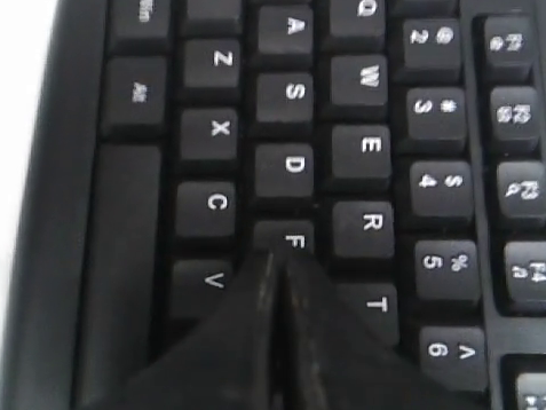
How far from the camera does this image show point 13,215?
0.16 metres

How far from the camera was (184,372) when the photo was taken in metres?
0.07

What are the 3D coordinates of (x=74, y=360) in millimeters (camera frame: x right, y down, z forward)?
(-46, 36, 136)

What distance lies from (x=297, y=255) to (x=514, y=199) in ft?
0.19

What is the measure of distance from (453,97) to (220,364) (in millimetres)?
96

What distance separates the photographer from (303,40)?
14.4 cm

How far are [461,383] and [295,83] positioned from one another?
8.0 cm

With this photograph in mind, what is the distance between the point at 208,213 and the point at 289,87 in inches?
1.49

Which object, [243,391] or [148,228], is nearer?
[243,391]

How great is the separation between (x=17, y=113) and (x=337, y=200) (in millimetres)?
96

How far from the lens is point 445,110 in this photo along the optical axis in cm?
13.9

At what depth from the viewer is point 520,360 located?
5.13 inches

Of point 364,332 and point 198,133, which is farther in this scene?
point 198,133

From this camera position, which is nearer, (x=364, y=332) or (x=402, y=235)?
(x=364, y=332)

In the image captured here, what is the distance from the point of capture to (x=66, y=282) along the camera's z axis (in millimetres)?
139

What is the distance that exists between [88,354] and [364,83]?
0.305ft

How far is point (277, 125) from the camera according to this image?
0.14 meters

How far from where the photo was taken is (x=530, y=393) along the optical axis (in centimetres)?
12.7

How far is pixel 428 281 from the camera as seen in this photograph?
132 millimetres

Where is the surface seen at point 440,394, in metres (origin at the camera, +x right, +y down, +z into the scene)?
(0.019, 0.021, 0.067)

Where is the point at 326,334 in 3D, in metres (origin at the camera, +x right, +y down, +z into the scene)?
(0.008, 0.019, 0.083)
